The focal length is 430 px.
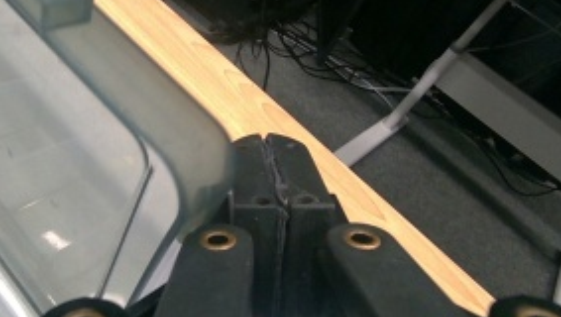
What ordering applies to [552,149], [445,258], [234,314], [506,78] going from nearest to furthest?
[234,314] → [445,258] → [552,149] → [506,78]

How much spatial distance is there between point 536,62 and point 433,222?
0.64m

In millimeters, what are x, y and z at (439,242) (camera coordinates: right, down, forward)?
(487, 261, 1423)

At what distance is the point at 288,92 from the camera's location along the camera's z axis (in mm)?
1598

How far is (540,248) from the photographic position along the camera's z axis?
1.65 metres

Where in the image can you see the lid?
(8, 113)

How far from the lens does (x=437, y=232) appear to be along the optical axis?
1445 millimetres

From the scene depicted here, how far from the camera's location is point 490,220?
5.306ft

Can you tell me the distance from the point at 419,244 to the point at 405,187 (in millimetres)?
1214

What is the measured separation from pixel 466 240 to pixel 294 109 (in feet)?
2.32

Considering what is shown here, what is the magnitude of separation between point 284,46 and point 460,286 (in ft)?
5.07

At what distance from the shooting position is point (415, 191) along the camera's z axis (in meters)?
1.54

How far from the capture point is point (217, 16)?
1.51 metres

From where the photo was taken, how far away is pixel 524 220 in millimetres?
1714

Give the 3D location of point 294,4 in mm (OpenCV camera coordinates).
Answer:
(56, -671, 1875)

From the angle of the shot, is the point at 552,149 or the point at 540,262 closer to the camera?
the point at 552,149

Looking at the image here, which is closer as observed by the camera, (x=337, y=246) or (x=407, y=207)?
(x=337, y=246)

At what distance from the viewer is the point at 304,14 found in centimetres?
199.0
